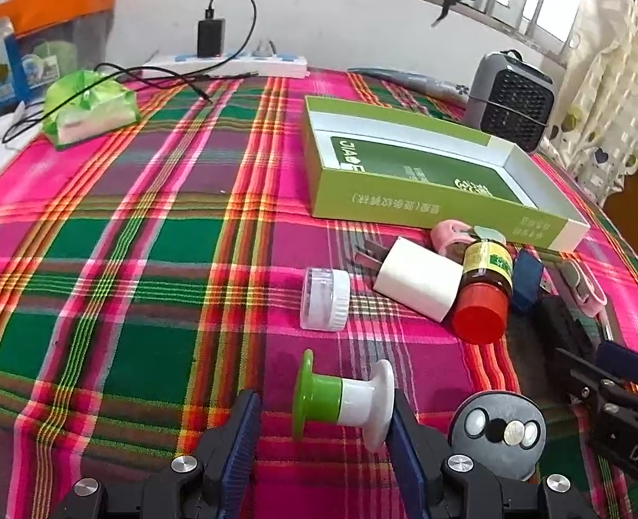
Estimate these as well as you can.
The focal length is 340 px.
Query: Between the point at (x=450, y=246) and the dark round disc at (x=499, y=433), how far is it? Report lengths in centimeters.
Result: Estimated: 11.4cm.
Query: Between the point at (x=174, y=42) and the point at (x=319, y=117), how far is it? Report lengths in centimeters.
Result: Estimated: 49.8cm.
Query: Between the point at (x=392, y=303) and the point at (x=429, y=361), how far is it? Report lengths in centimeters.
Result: Estimated: 3.6cm.
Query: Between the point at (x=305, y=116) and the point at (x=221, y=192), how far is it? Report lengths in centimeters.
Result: Estimated: 9.9cm.
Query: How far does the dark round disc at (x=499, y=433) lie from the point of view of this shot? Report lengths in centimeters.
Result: 10.6cm, roughly.
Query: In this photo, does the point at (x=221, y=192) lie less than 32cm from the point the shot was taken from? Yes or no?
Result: Yes.
